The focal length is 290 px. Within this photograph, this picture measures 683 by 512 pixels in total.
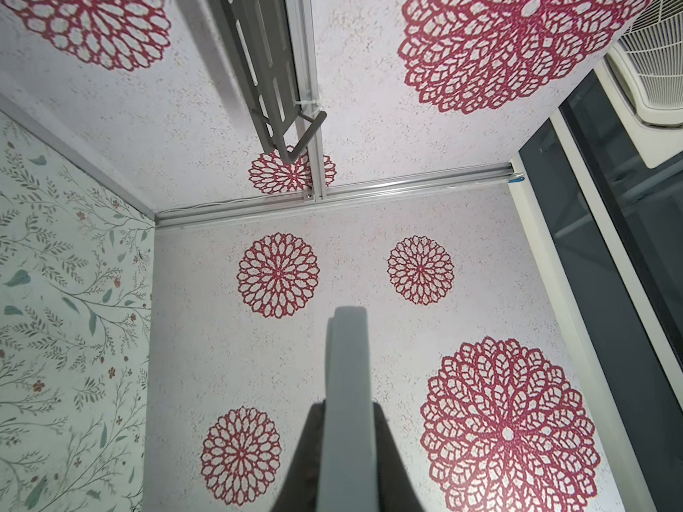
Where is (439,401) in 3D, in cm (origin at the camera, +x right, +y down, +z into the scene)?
(22.2, 30.9, 66.1)

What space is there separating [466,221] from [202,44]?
680 mm

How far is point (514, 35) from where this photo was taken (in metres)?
0.45

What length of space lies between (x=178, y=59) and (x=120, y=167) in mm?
298

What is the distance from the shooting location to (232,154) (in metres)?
0.62

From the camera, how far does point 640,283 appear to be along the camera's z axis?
5.010 ft

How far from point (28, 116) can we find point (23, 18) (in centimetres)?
15.2

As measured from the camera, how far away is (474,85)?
1.741 ft

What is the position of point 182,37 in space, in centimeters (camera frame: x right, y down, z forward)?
(-21.3, -27.6, 39.4)

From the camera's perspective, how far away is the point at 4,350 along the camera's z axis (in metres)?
0.36

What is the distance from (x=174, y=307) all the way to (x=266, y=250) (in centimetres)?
25.3

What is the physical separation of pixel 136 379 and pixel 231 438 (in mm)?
225

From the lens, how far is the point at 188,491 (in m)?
0.61

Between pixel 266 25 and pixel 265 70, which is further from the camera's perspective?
pixel 265 70

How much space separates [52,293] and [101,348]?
12.3 centimetres

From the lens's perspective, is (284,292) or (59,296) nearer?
(59,296)

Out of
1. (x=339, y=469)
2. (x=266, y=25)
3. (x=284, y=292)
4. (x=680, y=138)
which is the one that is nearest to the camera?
(x=339, y=469)

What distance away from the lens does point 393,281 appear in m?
0.74

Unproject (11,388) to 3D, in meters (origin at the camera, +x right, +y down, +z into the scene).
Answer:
(-0.401, 0.151, 0.360)

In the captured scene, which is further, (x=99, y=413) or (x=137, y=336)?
(x=137, y=336)

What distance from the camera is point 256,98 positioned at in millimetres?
377

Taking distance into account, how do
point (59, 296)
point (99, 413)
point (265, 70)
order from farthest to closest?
point (99, 413)
point (59, 296)
point (265, 70)

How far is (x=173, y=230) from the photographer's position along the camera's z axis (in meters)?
0.78
